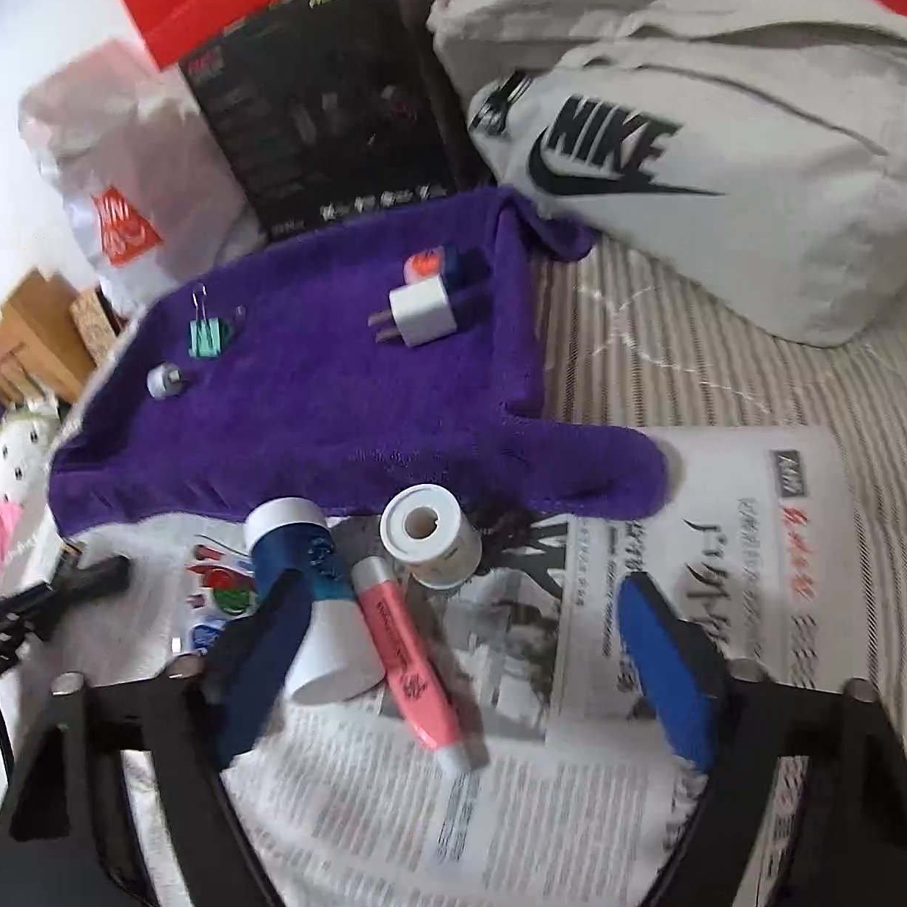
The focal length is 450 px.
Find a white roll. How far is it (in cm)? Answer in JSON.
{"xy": [429, 537], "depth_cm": 14.5}
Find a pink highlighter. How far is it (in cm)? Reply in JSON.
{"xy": [411, 654], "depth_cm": 14.1}
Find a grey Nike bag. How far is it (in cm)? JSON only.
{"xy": [749, 162], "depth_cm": 13.3}
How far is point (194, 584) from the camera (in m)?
0.15
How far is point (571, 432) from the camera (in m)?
0.14
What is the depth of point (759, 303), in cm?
18.3
